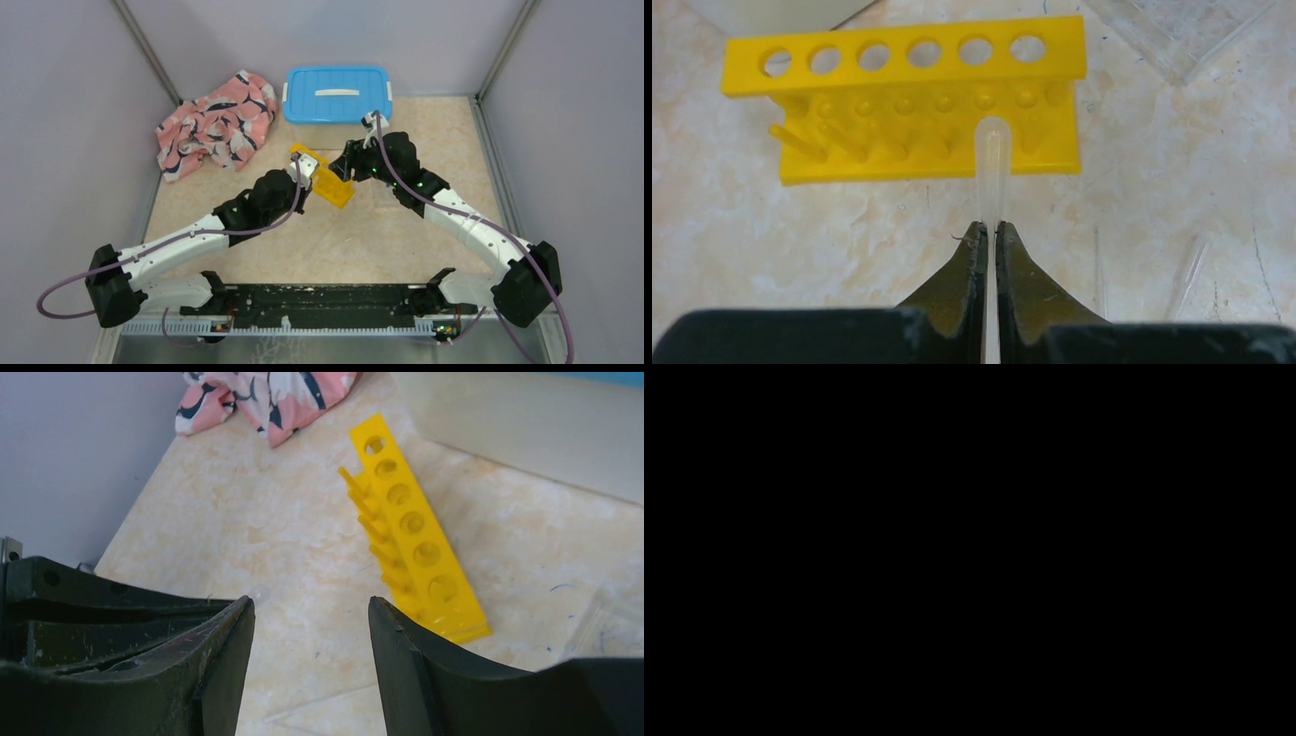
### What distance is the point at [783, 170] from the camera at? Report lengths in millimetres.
351 millimetres

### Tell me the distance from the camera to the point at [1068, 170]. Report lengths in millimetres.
332 millimetres

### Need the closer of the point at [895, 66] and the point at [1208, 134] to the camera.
the point at [895, 66]

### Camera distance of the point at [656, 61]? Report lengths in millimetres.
403 millimetres

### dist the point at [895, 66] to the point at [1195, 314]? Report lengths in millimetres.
262 millimetres

